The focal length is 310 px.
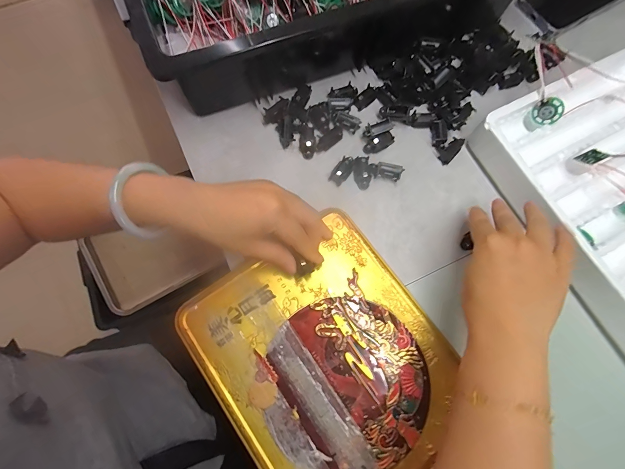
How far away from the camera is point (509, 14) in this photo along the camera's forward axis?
16.06 inches

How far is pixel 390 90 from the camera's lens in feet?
1.233

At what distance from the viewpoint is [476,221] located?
1.006 ft

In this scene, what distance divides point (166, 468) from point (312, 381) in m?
0.186

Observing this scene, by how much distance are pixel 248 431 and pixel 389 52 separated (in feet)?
1.417

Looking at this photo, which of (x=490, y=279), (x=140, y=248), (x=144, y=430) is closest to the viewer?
(x=490, y=279)

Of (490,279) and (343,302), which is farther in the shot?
(343,302)

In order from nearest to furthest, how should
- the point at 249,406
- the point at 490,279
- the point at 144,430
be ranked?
the point at 490,279
the point at 249,406
the point at 144,430

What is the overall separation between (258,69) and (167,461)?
434 millimetres

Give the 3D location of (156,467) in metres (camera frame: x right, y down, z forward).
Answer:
(-0.155, 0.231, 0.312)

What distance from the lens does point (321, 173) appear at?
34.9cm

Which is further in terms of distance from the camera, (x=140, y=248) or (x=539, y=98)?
(x=140, y=248)

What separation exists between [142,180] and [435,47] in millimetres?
356

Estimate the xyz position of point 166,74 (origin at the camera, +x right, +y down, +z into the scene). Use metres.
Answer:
(-0.125, -0.136, 0.268)

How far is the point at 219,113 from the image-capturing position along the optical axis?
0.365 metres

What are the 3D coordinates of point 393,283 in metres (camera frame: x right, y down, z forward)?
(0.078, 0.048, 0.306)

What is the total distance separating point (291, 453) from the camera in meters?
0.260

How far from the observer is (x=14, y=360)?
0.216 meters

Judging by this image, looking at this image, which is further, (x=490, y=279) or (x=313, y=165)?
(x=313, y=165)

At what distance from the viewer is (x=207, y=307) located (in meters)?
0.288

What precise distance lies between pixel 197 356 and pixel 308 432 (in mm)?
114

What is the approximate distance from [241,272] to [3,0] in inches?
82.88

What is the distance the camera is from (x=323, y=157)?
1.157 ft
